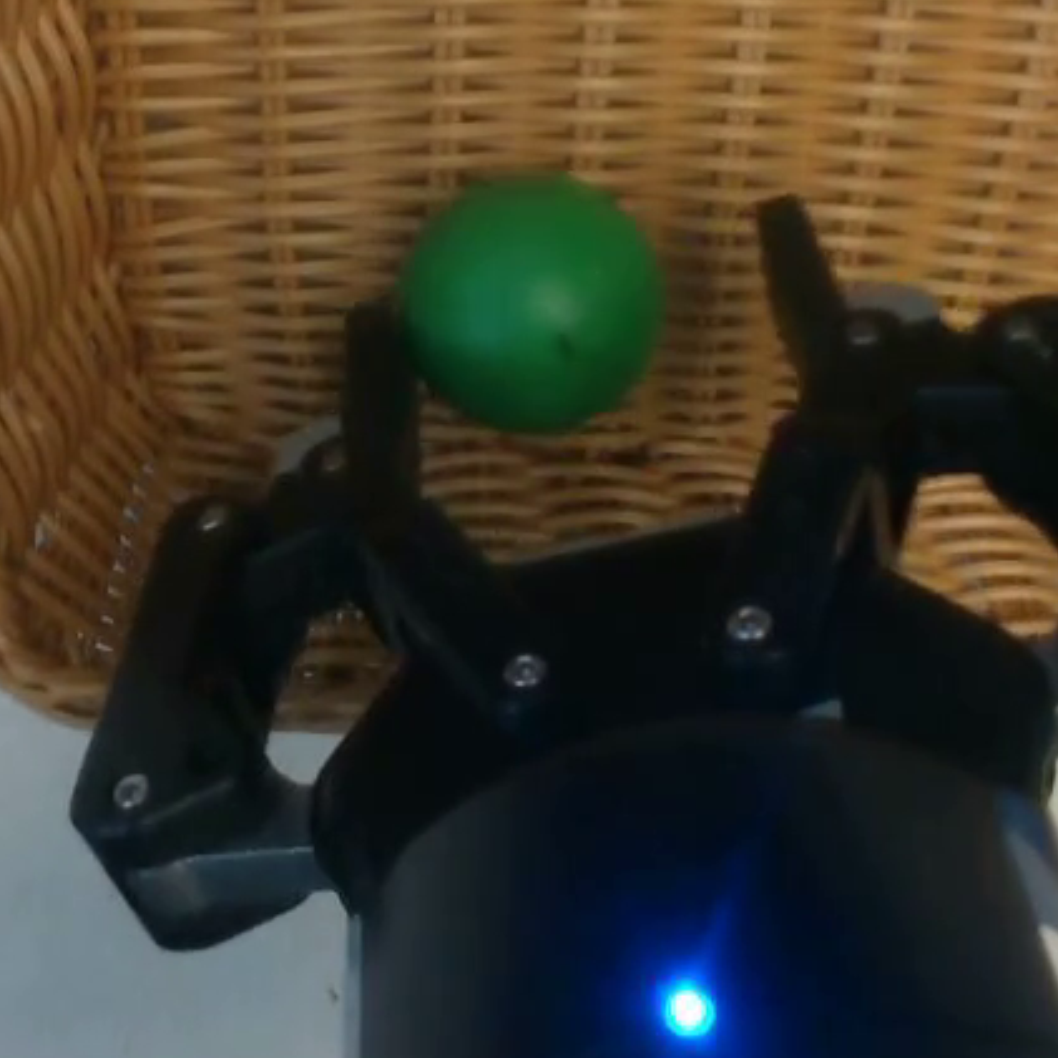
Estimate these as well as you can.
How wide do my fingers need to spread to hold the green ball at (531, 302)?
4.0 cm

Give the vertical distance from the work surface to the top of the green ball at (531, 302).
6.9 cm

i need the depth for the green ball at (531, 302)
22.2 cm

